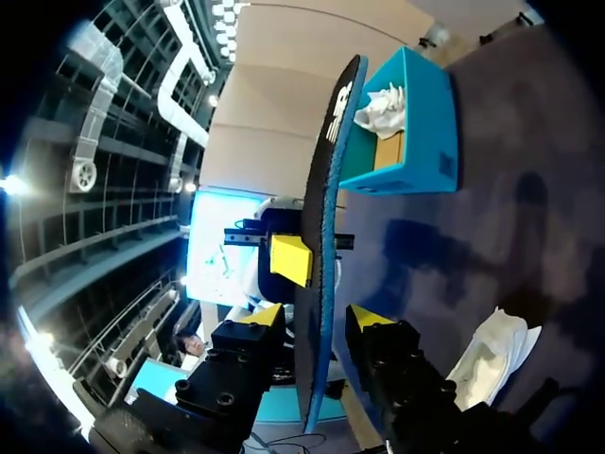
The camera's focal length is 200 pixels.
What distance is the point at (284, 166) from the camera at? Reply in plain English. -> The depth of the point at (284, 166) is 1.84 m.
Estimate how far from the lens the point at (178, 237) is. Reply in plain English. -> From the viewpoint of this photo, the point at (178, 237) is 5.37 m away.
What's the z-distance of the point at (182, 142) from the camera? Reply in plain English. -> From the viewpoint of this photo, the point at (182, 142) is 4.09 m away.
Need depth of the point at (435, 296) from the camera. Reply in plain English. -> The camera is separated from the point at (435, 296) by 0.32 m.
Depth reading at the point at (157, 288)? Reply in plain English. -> The point at (157, 288) is at a depth of 4.77 m.
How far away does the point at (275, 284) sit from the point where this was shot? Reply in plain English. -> The point at (275, 284) lies at roughly 0.22 m from the camera.
